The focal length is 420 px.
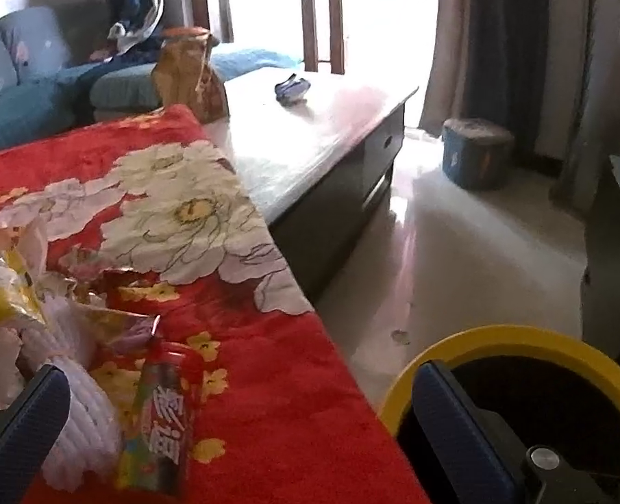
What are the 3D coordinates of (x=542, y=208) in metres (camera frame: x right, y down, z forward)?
(1.018, -0.185, 1.629)

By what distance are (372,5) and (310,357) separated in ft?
9.336

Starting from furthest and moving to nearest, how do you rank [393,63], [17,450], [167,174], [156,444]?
[393,63] → [167,174] → [156,444] → [17,450]

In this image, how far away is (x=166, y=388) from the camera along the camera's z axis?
7.60 inches

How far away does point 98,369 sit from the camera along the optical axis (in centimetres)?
22.7

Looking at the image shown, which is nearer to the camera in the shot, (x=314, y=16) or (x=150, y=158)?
(x=150, y=158)

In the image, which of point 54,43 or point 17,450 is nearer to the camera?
point 17,450

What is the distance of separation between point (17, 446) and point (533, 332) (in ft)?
1.265

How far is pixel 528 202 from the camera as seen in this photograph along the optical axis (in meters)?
1.664

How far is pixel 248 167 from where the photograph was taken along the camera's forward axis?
84.9 centimetres

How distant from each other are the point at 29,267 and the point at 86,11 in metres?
3.133

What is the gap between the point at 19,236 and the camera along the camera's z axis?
0.236 meters

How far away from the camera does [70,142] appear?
58.8cm

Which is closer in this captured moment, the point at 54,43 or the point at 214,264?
the point at 214,264

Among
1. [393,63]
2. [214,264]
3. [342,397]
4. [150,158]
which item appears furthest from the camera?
[393,63]

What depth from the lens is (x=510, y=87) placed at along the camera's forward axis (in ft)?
5.487

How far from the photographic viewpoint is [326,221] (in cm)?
96.3

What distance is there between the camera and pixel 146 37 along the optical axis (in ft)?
7.395

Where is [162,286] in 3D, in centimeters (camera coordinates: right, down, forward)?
(-11.0, 2.6, 30.1)

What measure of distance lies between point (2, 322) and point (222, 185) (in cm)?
26.8

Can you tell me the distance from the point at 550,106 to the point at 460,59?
0.491 metres

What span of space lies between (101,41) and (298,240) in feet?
8.440

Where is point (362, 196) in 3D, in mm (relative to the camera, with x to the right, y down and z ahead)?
(158, -164, 1240)
